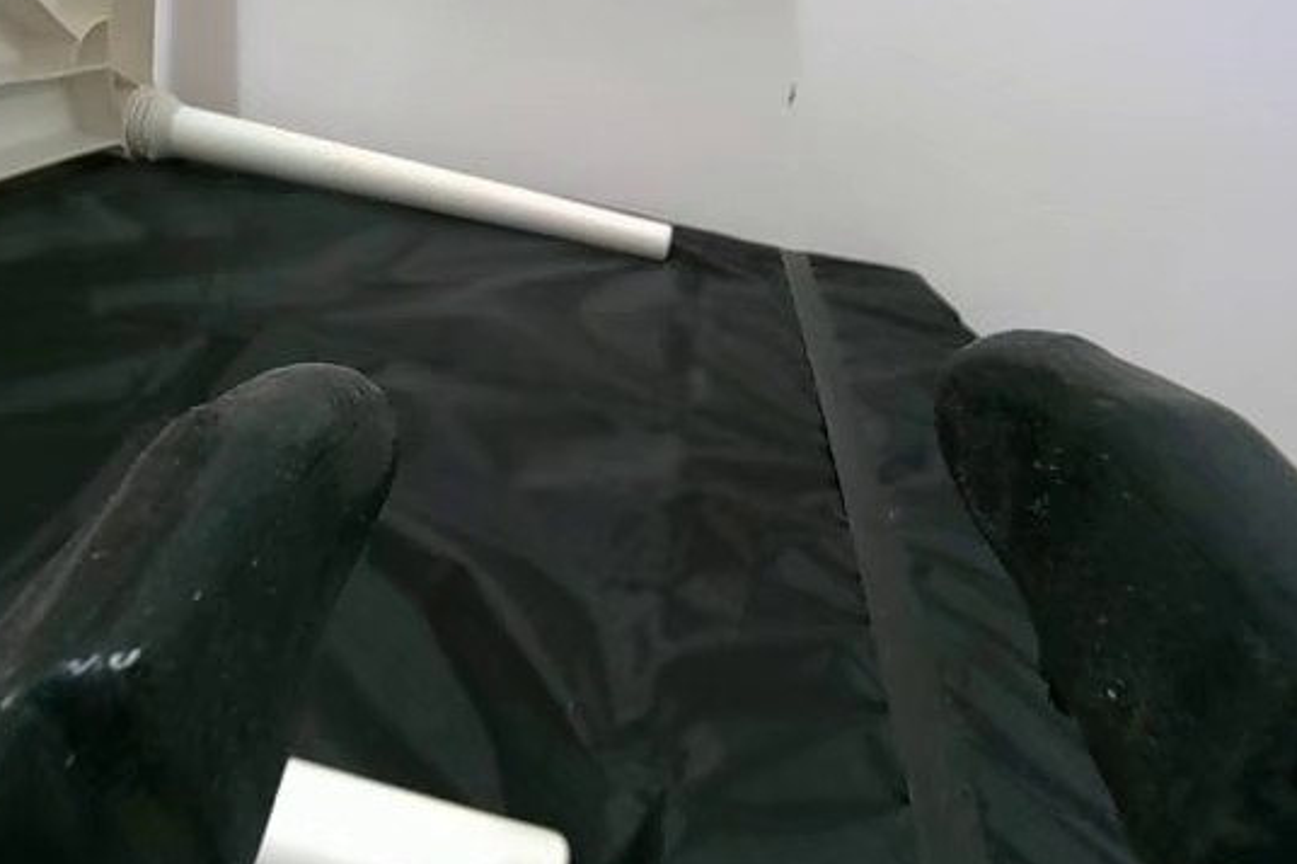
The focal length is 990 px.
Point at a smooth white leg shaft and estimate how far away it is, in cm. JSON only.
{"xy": [163, 127], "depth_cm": 68.3}
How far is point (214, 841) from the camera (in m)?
0.065
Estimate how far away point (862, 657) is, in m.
0.328
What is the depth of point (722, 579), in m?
0.357
